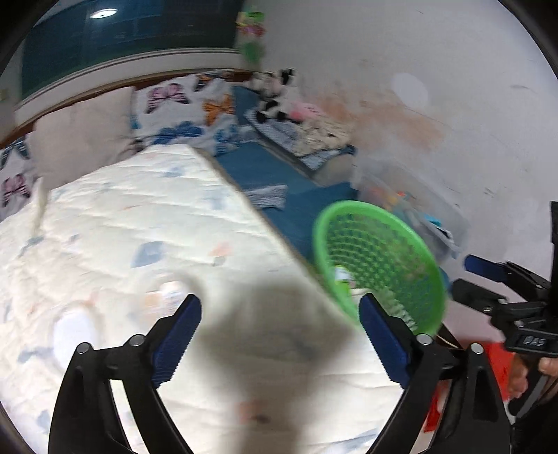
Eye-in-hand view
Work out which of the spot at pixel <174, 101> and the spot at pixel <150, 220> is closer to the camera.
The spot at pixel <150, 220>

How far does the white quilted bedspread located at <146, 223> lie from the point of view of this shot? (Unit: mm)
268mm

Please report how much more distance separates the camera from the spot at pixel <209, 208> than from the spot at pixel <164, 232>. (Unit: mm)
47mm

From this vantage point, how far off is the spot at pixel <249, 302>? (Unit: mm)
221mm

